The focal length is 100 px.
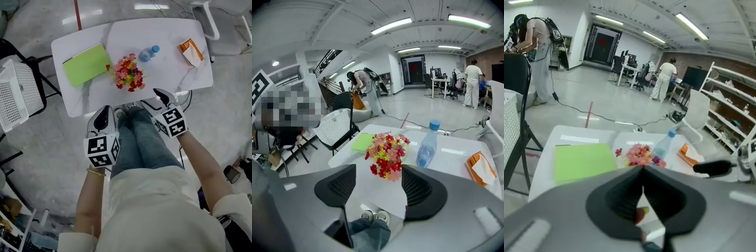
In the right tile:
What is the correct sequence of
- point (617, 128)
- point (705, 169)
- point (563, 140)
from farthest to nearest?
point (617, 128)
point (563, 140)
point (705, 169)

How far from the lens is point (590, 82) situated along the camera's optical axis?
8.886 ft

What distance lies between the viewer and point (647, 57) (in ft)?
15.614

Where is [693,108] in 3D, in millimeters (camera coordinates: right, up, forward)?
(652, 178, 877)

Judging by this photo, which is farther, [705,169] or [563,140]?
[563,140]

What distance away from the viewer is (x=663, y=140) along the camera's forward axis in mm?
389

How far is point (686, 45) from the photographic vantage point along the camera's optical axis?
11.384 ft

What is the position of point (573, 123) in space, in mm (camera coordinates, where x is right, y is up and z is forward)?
(-718, 28, 1182)

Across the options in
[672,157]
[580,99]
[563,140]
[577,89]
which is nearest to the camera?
[563,140]

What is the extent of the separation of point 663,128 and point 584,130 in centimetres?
148.2

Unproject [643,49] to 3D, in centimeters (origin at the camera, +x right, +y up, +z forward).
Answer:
(65.5, 423.0, 447.3)

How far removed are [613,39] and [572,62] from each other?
8.819ft

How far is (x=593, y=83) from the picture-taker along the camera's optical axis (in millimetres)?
2683

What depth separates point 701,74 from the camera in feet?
8.732

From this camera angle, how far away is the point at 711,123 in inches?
93.25

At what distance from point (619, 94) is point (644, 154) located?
95.76 inches

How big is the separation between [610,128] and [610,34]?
222.36 inches

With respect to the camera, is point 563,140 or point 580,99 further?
point 580,99

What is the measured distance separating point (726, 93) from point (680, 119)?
1.967 m

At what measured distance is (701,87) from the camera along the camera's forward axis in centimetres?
247.0

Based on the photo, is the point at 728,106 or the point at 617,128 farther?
the point at 728,106

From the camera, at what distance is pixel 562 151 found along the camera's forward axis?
36.6 cm

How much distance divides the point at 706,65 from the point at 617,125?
413.1 centimetres
